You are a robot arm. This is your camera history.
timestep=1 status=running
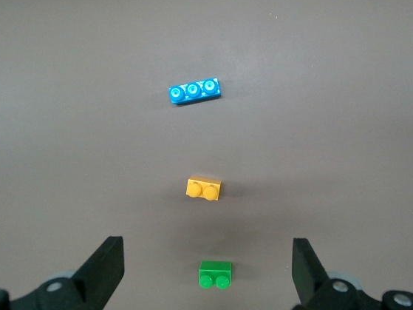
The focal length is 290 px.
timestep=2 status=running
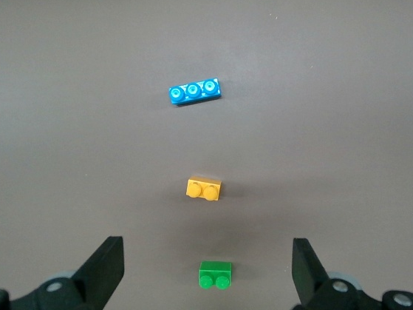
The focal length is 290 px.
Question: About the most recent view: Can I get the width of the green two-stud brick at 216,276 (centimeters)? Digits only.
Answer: 6.3

